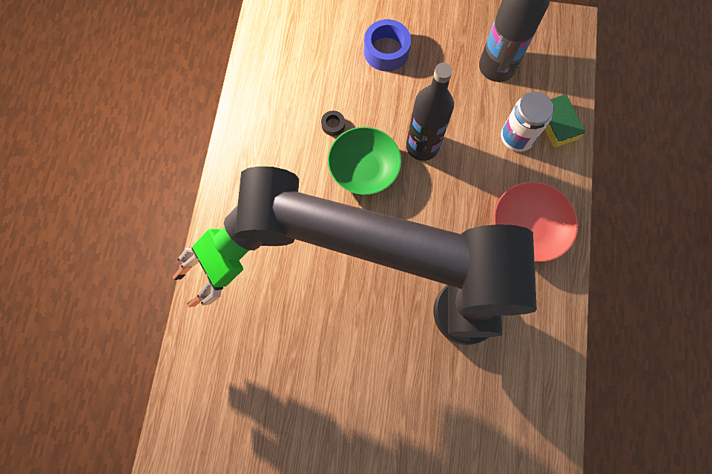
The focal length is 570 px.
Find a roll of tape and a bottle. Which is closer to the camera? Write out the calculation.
Roll of tape: pixel (391, 32), depth ≈ 133.0 cm
Bottle: pixel (431, 115), depth ≈ 107.6 cm
Comparison: 107.6 < 133.0
Closer: bottle
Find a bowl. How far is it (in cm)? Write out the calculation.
Position in the image: (364, 160)
Endpoints: (328, 160), (400, 160)
Size in pixels = 400 - 328 = 72 px
Physical size ≈ 15.7 cm
Distance from the camera = focal length · physical size / size in pixels = 570 · 15.7 / 72 = 124.3 cm
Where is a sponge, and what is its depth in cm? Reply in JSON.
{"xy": [564, 123], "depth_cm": 125.1}
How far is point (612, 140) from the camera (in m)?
2.270
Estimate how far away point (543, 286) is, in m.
1.187
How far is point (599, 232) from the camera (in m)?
2.164
